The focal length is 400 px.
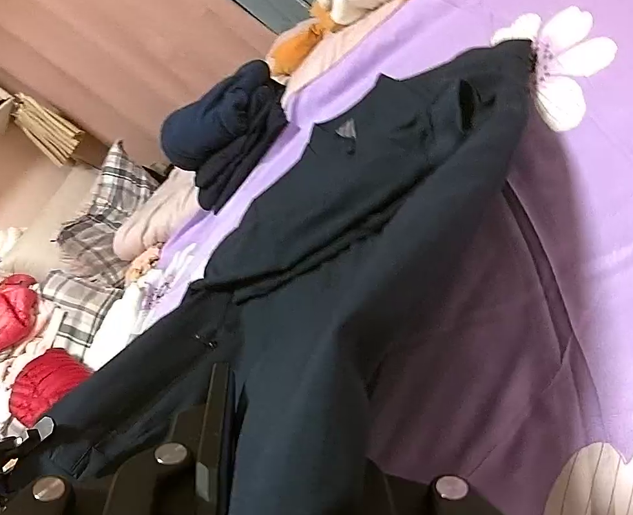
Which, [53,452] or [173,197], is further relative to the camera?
[173,197]

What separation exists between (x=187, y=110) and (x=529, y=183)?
0.83 meters

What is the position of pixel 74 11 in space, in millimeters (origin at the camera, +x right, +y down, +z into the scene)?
(-980, -1089, 1222)

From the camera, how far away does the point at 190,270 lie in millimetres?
814

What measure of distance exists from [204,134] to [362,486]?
0.88m

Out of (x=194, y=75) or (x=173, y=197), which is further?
(x=194, y=75)

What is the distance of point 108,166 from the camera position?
4.827 feet

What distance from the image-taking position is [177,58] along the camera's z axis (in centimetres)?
143.9

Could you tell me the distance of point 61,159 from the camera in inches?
67.57

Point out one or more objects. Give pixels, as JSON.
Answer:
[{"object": "jacket", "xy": [345, 255]}]

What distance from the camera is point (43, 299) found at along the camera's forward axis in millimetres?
1059

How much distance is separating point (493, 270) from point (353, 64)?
0.58 metres

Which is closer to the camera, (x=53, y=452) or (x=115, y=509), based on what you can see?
(x=115, y=509)

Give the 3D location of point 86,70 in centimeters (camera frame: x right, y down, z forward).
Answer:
(-102.1, -89.0, 145.5)

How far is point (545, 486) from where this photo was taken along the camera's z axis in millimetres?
152

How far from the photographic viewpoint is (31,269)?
1.29 m

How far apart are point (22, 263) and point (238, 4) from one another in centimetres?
135.8

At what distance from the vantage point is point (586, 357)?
179 mm
